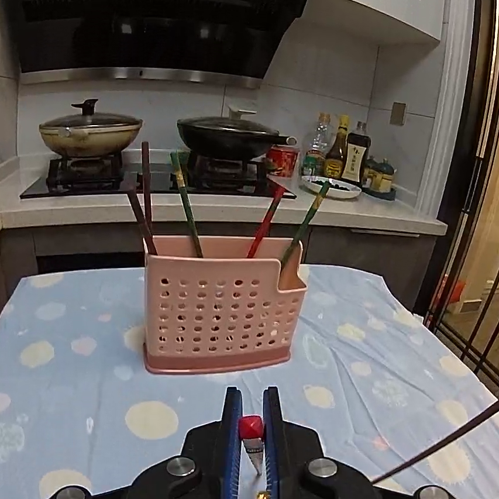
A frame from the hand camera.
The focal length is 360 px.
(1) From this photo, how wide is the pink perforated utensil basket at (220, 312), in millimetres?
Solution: About 180 mm
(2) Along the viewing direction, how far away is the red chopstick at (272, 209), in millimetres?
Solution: About 417 mm
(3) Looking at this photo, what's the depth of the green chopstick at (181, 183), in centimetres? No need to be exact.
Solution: About 36 cm
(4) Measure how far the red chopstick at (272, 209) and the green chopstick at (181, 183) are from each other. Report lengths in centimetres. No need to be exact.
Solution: About 11 cm
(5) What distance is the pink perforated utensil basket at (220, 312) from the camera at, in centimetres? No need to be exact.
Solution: About 39 cm
